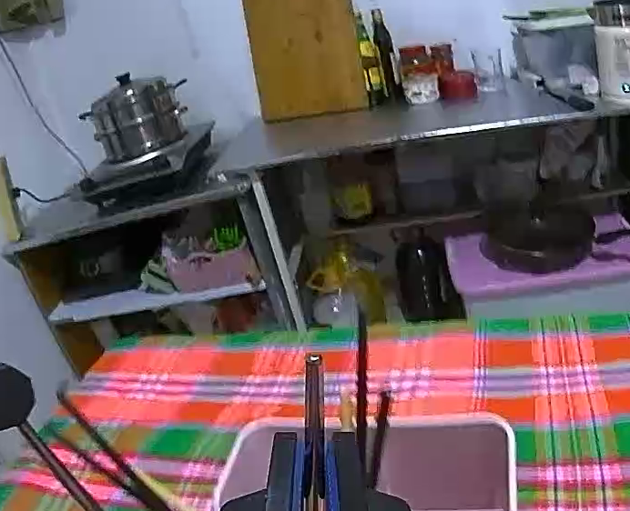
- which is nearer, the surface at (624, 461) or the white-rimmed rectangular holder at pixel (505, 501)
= white-rimmed rectangular holder at pixel (505, 501)
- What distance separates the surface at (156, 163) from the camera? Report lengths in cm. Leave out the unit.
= 133.7
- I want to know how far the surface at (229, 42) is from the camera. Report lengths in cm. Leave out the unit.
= 160.0
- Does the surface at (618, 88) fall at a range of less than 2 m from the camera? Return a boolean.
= True
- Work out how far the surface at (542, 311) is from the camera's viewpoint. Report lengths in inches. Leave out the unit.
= 52.4
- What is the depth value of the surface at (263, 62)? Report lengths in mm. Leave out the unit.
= 1587
